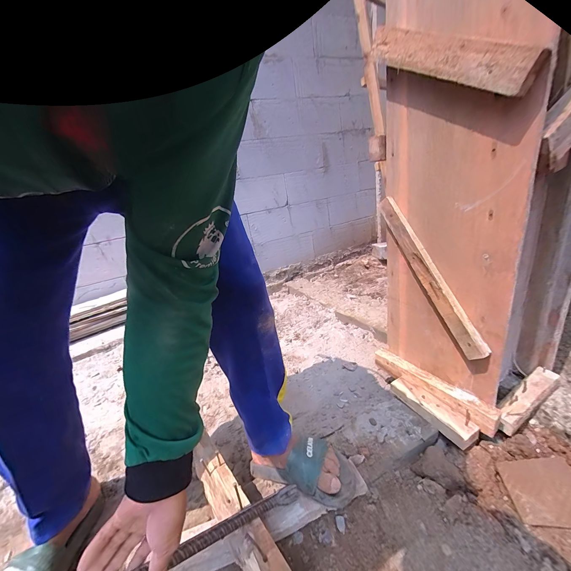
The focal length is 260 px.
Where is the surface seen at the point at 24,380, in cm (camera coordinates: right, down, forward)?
(-38.2, 13.9, 37.4)

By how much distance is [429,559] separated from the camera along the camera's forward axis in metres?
0.442

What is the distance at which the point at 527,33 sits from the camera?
34.0cm

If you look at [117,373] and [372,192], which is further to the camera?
[372,192]

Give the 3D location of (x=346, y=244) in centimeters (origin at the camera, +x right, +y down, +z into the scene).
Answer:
(48.3, -32.4, 201.2)

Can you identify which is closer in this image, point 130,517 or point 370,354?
point 130,517

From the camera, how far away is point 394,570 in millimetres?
432

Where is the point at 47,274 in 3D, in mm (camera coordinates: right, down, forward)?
(-364, -16, 391)

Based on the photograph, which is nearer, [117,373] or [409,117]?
[409,117]

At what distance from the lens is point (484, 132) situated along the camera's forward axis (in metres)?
0.437

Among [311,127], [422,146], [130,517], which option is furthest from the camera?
[311,127]

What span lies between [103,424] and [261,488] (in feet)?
1.734

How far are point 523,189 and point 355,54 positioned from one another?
1648 mm

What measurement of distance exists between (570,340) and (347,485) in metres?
0.951

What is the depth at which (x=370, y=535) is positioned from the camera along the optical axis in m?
0.474

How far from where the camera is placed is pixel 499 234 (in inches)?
18.14

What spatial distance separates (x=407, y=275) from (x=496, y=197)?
273mm

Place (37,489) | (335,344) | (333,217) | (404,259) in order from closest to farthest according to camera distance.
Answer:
(37,489) < (404,259) < (335,344) < (333,217)

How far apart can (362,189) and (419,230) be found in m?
1.407

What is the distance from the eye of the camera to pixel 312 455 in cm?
53.5

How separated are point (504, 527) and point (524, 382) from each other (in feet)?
1.182

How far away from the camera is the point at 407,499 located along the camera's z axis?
52.9 centimetres

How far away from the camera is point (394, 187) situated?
63.9 cm
